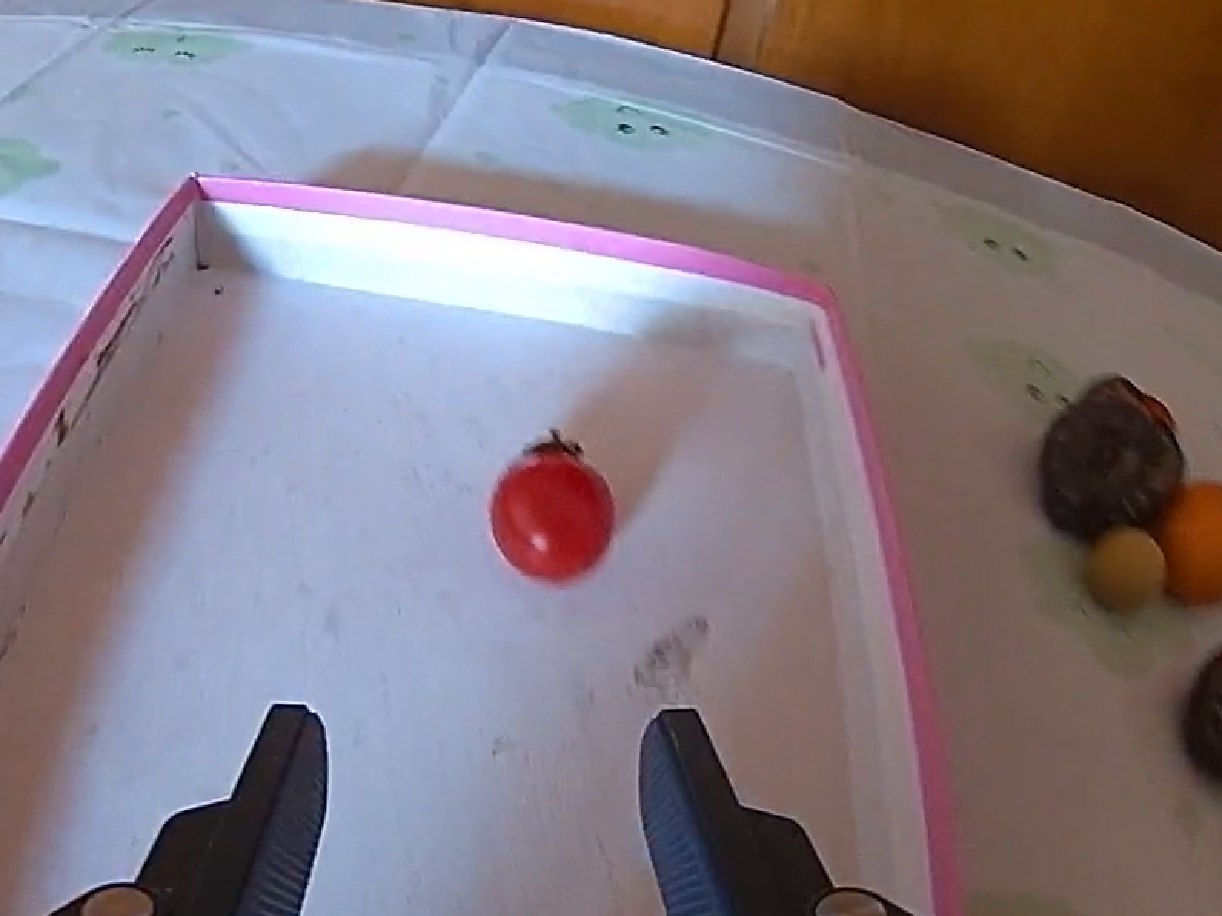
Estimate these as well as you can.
Tapping the orange at (1207, 529) on its left side as the camera sees it: will that move the orange at (1207, 529) away from the cherry tomato at (549, 501)? Return JSON.
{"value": "yes"}
Sorting the image centre and the orange at (1207, 529) by x ascending, which comes first, the centre or the object? Return JSON.
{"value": "the centre"}
